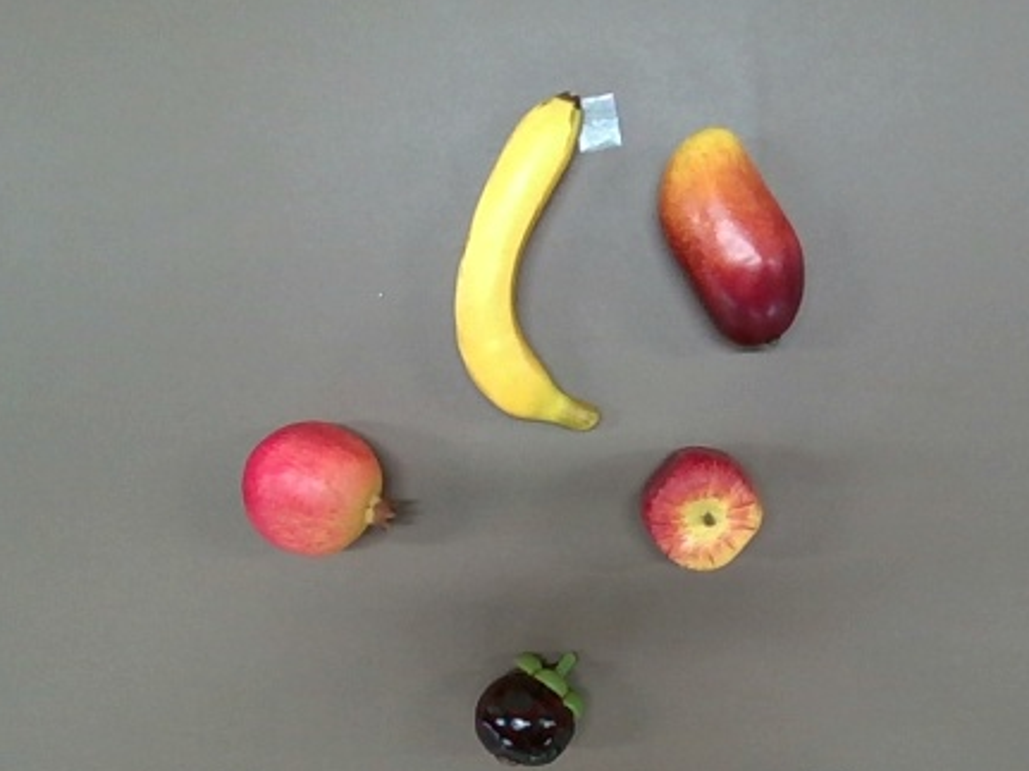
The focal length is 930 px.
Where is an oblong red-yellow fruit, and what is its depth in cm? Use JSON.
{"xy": [734, 237], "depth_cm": 49.0}
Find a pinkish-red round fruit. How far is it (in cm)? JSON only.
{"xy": [311, 488], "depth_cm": 51.0}
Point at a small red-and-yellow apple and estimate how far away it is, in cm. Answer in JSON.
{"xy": [700, 507], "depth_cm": 51.3}
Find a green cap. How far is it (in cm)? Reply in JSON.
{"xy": [552, 681], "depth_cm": 57.0}
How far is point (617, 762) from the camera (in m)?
0.61
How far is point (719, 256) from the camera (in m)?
0.49
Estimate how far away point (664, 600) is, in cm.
59.0
